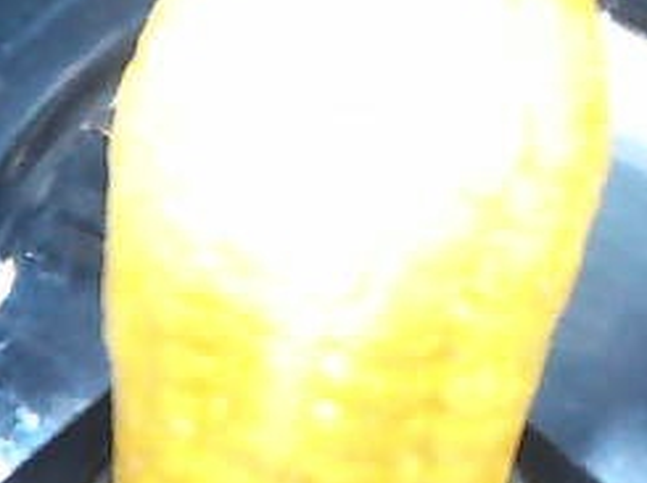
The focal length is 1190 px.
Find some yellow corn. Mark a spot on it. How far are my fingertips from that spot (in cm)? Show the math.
Where the fingertips would meet: pixel (310, 413), depth ≈ 13.4 cm
Yellow corn: pixel (347, 347), depth ≈ 8.8 cm
Ahead = object depth − fingertip depth = 8.8 − 13.4 = -4.6 cm
Right of the fingertips ≈ 0.3 cm
Down from the fingertips ≈ -1.4 cm
Straight-line distance = √(ahead² + right² + down²) = √((-4.6)² + 0.3² + (-1.4)²) = 4.8 cm
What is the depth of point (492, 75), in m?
0.09
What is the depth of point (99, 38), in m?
0.19
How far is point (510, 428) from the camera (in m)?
0.10
